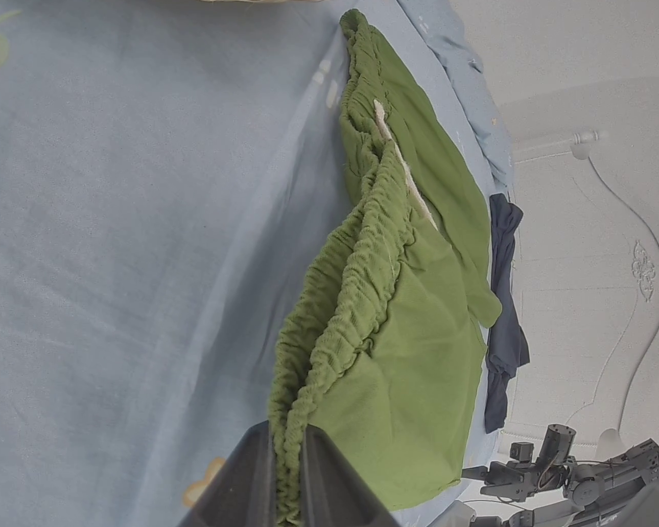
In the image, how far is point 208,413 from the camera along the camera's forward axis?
0.292 ft

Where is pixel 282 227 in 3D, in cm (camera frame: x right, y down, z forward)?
(-2.3, -1.8, 12.9)

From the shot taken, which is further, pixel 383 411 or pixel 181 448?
pixel 383 411

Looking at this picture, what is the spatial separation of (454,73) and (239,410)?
775 mm

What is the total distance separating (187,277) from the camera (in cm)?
9.0

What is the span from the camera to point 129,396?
68mm

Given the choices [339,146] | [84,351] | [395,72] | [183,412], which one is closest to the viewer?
[84,351]

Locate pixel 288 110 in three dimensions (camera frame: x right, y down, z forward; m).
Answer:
(-0.021, -0.088, 0.140)

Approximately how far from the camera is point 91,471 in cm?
5.1

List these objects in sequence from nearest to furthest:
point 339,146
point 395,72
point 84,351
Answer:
point 84,351, point 339,146, point 395,72

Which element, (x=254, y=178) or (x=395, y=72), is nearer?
(x=254, y=178)

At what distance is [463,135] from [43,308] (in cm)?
68.1

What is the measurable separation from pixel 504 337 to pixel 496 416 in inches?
7.86

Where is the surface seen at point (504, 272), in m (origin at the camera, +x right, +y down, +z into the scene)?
(0.427, 0.015, 0.594)

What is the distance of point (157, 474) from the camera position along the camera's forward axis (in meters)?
0.068

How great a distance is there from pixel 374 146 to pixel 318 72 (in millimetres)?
79

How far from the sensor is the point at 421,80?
0.372 m

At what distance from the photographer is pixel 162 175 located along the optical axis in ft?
0.284

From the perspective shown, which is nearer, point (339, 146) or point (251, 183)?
point (251, 183)

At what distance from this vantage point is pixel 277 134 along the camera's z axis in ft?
0.430

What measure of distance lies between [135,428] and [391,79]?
281 mm

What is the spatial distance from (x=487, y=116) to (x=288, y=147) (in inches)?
31.34

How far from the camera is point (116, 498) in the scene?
5.4 centimetres
